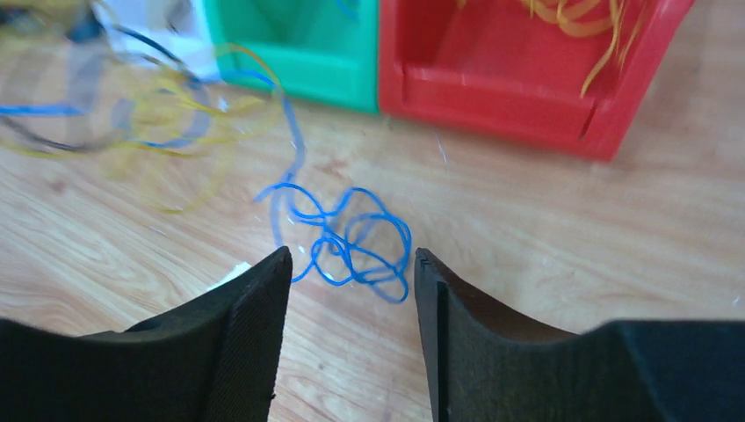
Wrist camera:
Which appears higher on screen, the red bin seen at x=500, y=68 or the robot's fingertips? the red bin seen at x=500, y=68
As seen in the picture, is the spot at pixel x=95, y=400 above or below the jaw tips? below
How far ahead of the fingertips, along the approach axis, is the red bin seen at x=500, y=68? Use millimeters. 132
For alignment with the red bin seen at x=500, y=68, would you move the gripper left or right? right
